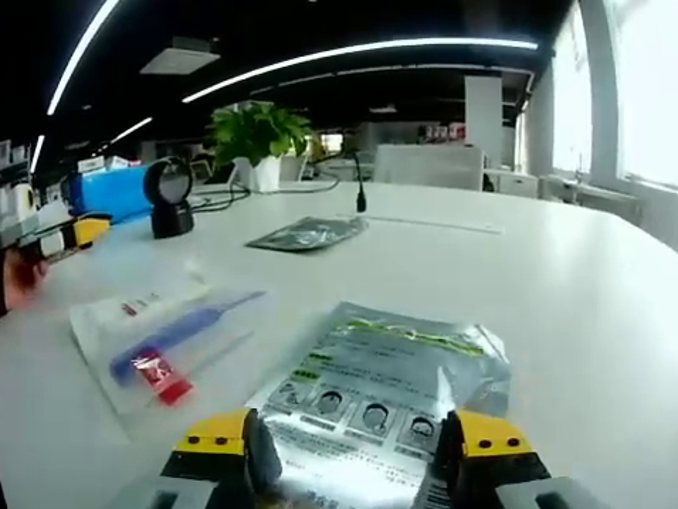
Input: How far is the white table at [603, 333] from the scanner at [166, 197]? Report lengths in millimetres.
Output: 601mm
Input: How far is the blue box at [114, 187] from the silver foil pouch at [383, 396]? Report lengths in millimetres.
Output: 829mm
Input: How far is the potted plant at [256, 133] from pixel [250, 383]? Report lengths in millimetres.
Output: 881mm
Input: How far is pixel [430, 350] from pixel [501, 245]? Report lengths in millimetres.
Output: 262mm
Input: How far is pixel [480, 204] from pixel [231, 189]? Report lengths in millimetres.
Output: 857mm
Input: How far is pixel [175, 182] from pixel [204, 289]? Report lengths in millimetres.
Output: 312mm
